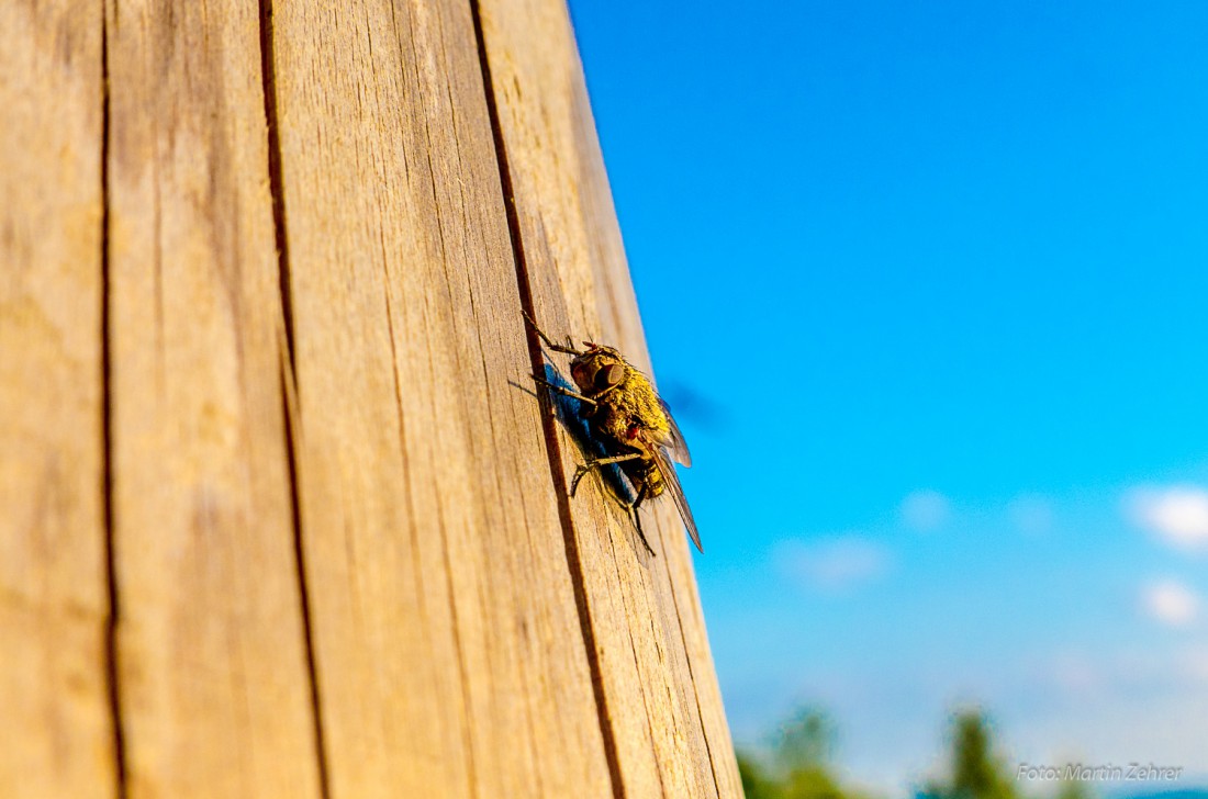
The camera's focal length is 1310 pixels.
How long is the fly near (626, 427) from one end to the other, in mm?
About 12 millimetres, I think.

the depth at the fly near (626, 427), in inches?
That's 2.2 inches.

